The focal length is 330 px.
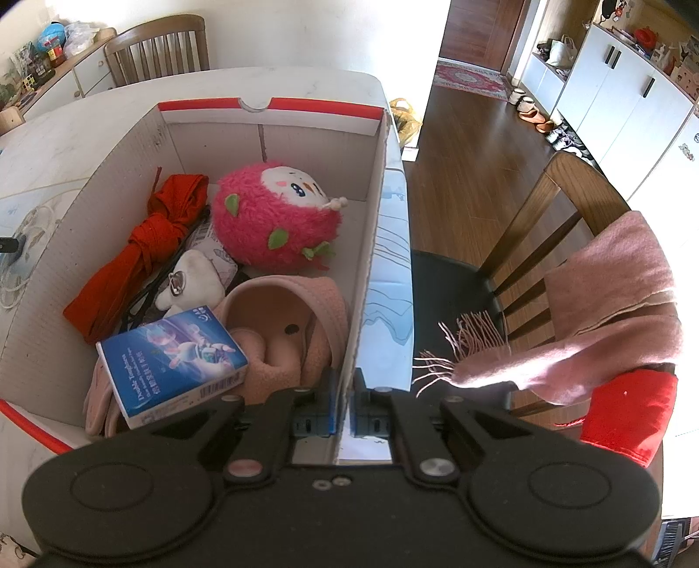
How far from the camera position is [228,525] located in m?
0.040

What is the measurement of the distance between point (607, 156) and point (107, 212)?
2223mm

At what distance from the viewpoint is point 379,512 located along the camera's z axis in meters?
0.045

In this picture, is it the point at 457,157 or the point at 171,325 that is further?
the point at 457,157

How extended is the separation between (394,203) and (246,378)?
0.771 ft

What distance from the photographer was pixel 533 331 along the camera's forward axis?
585mm

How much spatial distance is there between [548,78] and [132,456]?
287.1 centimetres

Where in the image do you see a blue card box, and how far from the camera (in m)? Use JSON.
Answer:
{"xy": [174, 354], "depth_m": 0.155}

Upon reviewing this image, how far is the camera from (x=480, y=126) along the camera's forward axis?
1.718 meters

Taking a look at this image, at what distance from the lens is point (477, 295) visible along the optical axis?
649 millimetres

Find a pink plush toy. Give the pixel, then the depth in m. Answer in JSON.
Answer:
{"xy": [275, 218], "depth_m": 0.204}

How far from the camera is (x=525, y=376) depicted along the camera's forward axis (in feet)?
1.426

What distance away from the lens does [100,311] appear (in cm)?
19.1

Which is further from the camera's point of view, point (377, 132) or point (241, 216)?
point (377, 132)

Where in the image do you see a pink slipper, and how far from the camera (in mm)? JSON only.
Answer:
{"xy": [284, 331], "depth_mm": 218}

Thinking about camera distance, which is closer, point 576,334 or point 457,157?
point 576,334

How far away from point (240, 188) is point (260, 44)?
1.169 metres

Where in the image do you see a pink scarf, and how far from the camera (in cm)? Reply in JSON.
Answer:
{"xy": [612, 315], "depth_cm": 30.9}

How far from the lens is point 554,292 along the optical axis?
44.3cm

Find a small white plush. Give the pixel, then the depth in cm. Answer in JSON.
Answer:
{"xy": [192, 279], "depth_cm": 21.1}

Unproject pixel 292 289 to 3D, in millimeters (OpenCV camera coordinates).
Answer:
(-30, -5, 186)

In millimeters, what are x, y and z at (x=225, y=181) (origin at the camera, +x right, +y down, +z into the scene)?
(-87, -86, 218)
